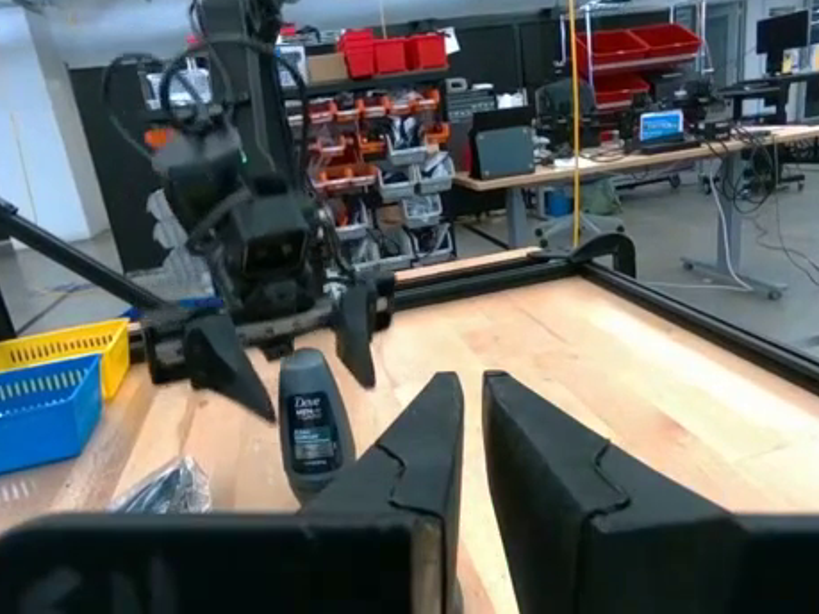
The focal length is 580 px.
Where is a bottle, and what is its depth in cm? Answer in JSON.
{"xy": [320, 450], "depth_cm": 34.1}
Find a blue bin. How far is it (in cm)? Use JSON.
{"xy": [2, 423], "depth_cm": 46.1}
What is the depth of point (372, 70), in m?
2.25
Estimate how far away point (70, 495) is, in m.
0.44
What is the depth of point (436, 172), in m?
2.31
